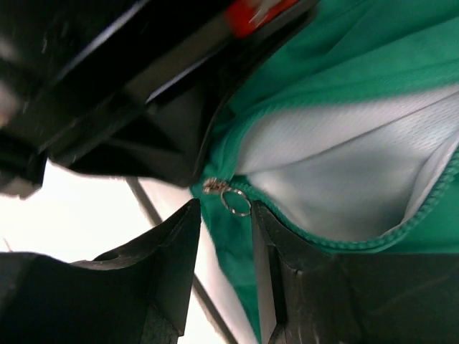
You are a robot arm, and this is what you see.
Are the gripper fingertips closer than 3 cm to the zipper teeth seen at (333, 245)?
A) No B) Yes
A
Are the gripper fingertips closer than 3 cm to the small metal zipper slider seen at (214, 186)?
A) No B) Yes
B
